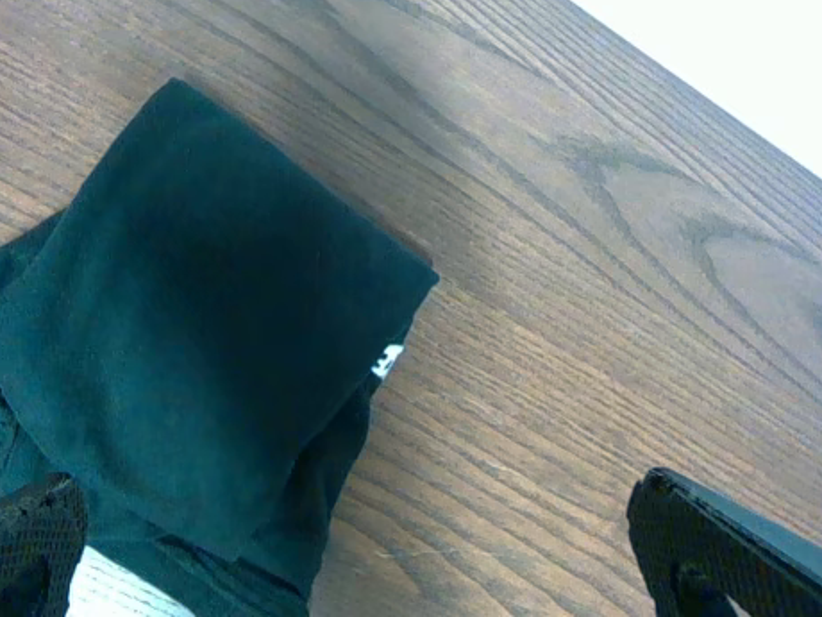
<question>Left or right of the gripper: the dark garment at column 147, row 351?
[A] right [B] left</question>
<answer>B</answer>
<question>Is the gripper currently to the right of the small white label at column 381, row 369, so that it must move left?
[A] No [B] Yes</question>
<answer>A</answer>
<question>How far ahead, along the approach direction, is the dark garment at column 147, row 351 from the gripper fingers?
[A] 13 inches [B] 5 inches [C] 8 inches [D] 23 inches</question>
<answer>B</answer>
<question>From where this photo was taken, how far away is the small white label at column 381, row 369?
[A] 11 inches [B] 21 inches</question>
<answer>A</answer>
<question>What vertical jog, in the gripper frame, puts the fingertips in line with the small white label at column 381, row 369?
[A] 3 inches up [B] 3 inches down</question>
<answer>B</answer>
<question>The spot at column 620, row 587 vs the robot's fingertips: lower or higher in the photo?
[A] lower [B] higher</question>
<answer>A</answer>
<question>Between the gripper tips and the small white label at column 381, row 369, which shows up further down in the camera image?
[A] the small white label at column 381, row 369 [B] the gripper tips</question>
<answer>B</answer>
